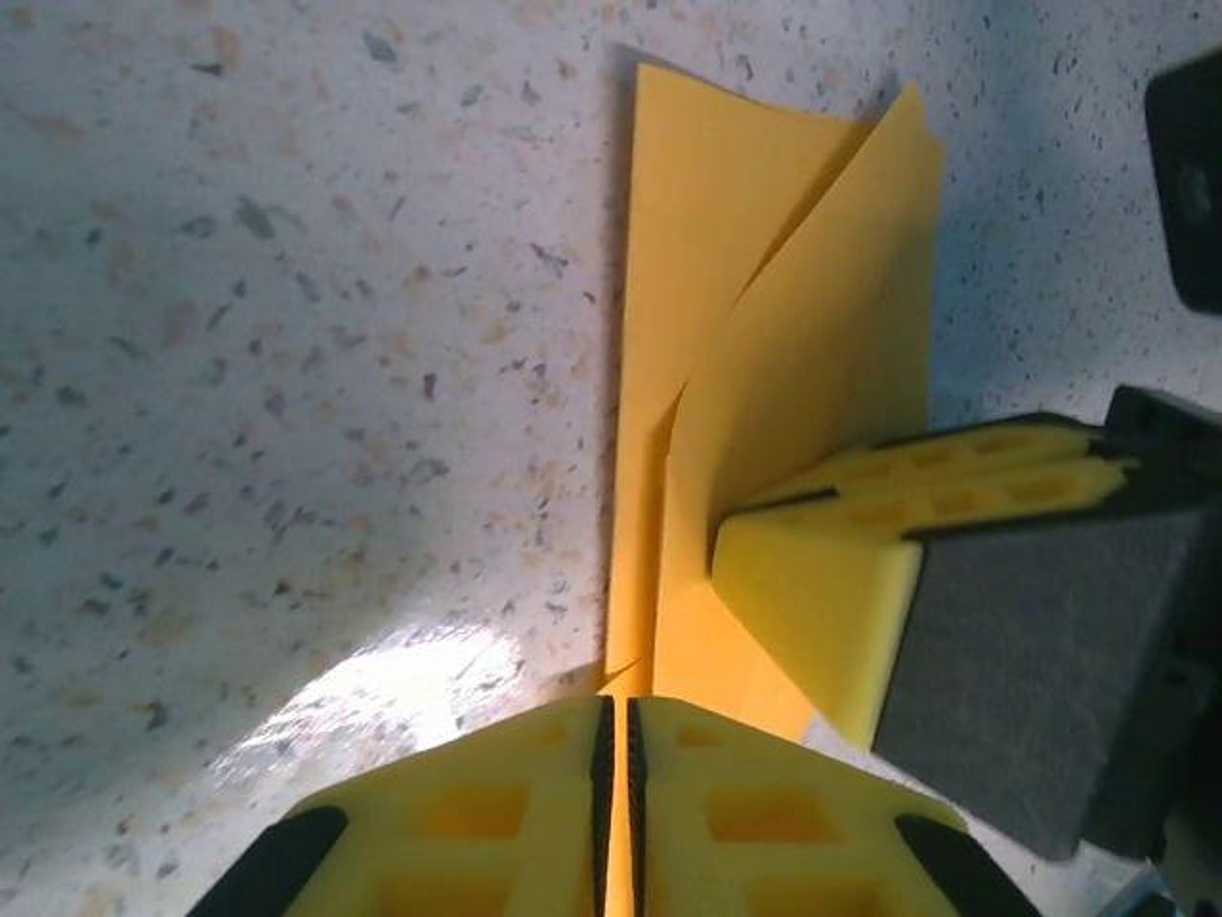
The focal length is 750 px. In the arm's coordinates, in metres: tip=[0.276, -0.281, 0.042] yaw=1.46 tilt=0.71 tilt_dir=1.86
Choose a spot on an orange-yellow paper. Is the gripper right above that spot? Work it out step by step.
Orange-yellow paper: at (783, 224)
Going straight down, the gripper lands at: (498, 641)
Gap right in the picture ≈ 0.059 m
Gap up in the picture ≈ 0.066 m
Picture right, in the arm's axes = (cos(yaw), sin(yaw)) = (cos(1.46), sin(1.46)) = (0.111, 0.994)
Picture up, in the arm's axes = (-sin(yaw), cos(yaw)) = (-0.994, 0.111)
Move = gap right × picture right + gap up × picture up = 0.059 × (0.111, 0.994) + 0.066 × (-0.994, 0.111) = (-0.059, 0.066) m
New position = tip + move = (0.276, -0.281) + (-0.059, 0.066) = (0.217, -0.215) m
Length of the move = √((-0.059)² + 0.066²) = 0.089 m
Lined up (within 0.02 m)? 0.089 ≥ 0.02, so no
